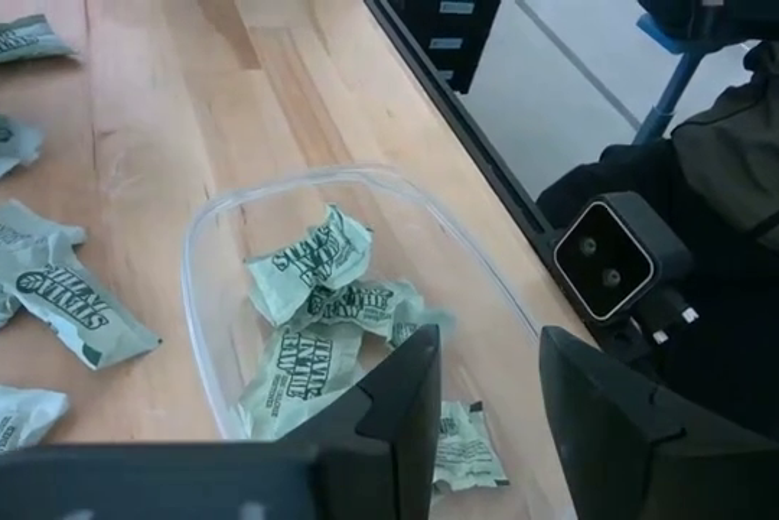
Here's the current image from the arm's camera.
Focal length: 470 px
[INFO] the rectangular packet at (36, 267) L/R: left
